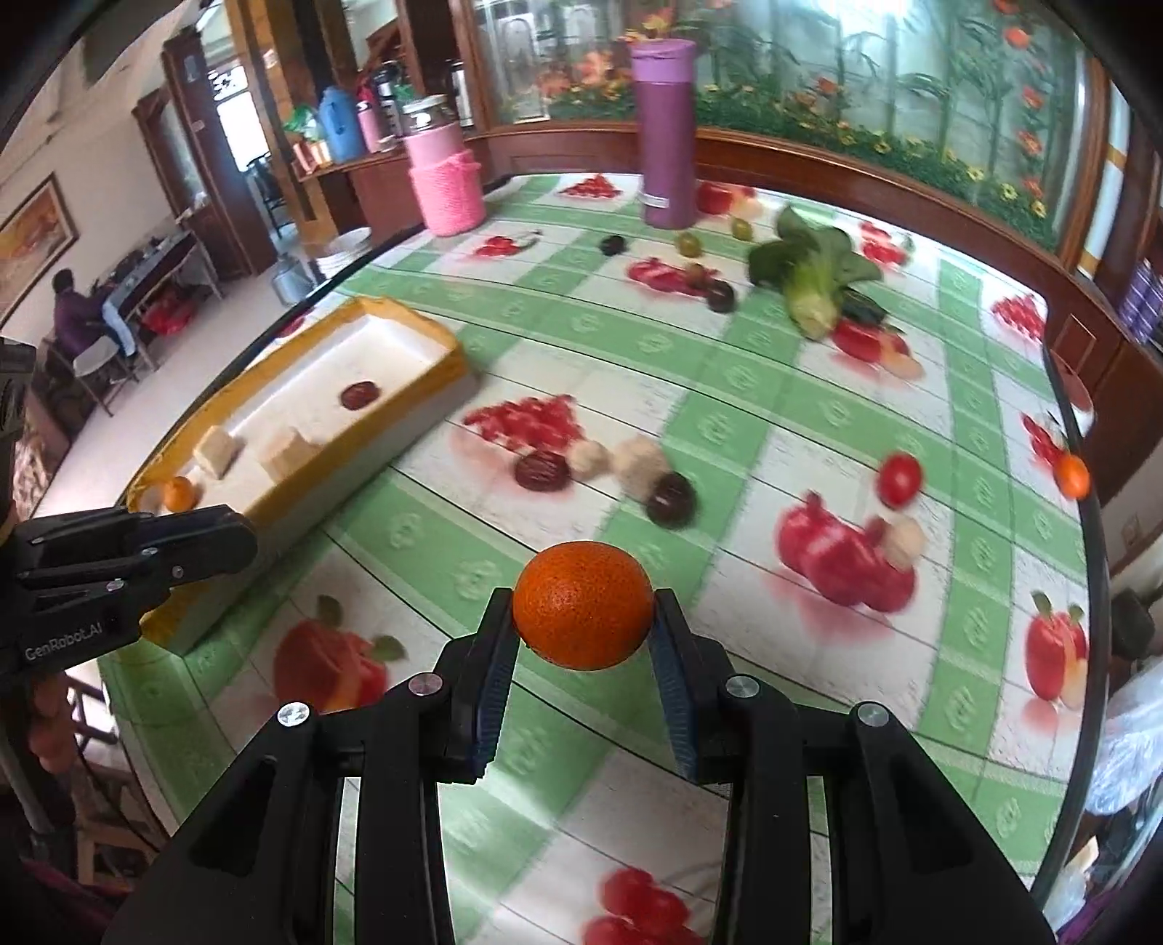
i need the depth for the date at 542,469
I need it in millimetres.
~235 mm
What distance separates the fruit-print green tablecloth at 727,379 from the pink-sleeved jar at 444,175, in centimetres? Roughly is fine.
~40 cm
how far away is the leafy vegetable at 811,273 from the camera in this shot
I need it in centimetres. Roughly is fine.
~28 cm
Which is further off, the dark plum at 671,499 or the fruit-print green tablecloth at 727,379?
the fruit-print green tablecloth
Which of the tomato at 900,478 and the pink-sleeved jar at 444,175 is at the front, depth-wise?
the tomato
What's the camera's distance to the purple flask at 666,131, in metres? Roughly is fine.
~0.33 m
